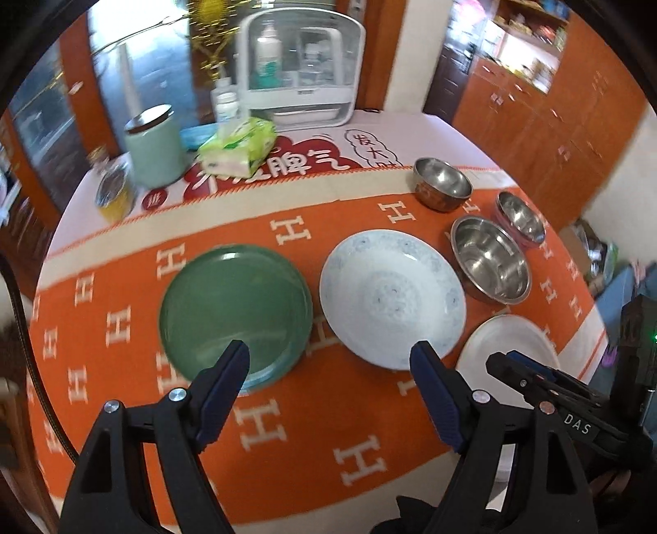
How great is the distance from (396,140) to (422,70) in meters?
0.33

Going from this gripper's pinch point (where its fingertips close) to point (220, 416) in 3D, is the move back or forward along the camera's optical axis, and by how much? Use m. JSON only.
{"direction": "back", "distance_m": 0.055}

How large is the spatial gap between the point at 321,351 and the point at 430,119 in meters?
0.79

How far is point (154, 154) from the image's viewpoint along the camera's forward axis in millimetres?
310

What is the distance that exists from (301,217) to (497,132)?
2.02 m

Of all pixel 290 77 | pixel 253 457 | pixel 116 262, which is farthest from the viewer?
pixel 290 77

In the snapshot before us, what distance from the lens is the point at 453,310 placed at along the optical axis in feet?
0.90

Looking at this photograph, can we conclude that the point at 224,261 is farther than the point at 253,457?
Yes

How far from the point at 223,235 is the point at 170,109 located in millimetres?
262

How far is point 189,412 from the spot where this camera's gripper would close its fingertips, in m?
0.08

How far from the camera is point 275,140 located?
46.5cm

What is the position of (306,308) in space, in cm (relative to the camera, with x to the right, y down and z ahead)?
(-2.1, 3.0, 26.2)

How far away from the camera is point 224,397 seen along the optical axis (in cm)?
8.2

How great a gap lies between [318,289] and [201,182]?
0.945 ft

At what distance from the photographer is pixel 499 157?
147.5 centimetres

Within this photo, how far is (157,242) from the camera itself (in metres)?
0.31

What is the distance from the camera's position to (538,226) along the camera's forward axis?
33.6 cm

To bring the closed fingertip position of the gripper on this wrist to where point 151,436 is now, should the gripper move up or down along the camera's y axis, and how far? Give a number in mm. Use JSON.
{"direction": "down", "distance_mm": 18}

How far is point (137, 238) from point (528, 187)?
2.14m

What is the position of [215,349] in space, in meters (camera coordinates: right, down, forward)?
(-0.115, 0.073, 0.238)

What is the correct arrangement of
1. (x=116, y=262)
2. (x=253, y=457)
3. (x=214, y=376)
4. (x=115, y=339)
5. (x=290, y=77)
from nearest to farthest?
(x=214, y=376), (x=253, y=457), (x=115, y=339), (x=116, y=262), (x=290, y=77)

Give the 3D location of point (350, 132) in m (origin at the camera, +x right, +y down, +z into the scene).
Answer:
(0.055, -0.339, 0.514)

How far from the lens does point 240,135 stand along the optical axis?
0.35 meters

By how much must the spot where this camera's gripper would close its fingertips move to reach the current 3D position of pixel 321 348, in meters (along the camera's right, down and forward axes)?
(-0.005, 0.038, 0.128)

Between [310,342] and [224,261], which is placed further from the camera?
[224,261]

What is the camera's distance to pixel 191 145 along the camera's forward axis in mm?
415

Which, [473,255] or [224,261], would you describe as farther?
[473,255]
